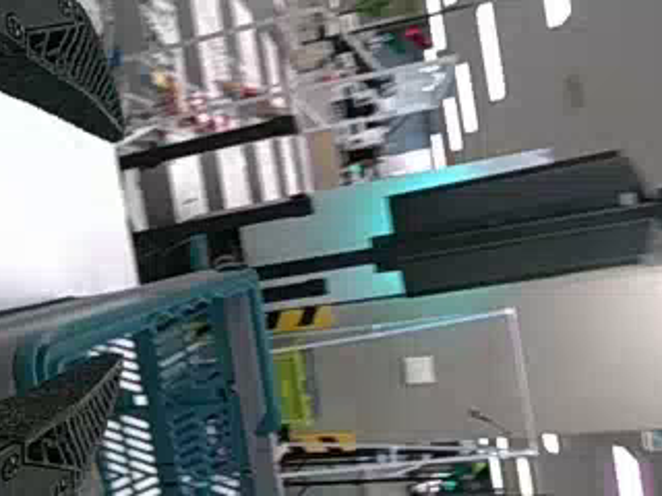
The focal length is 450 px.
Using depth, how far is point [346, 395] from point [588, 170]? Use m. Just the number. 1.46
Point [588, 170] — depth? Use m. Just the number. 1.38
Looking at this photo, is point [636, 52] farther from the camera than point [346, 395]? Yes
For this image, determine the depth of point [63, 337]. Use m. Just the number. 0.20
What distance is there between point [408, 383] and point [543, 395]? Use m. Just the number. 0.59
